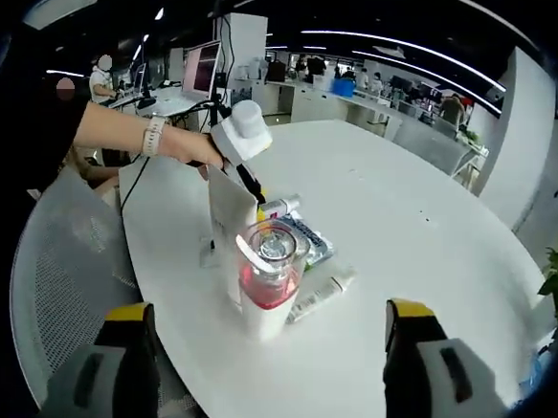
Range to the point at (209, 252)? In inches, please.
11.8 inches

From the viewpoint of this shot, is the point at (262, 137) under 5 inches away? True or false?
false

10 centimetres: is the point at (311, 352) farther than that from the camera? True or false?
true

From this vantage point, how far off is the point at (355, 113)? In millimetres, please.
2673 millimetres

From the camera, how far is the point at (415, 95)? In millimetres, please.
3235 millimetres

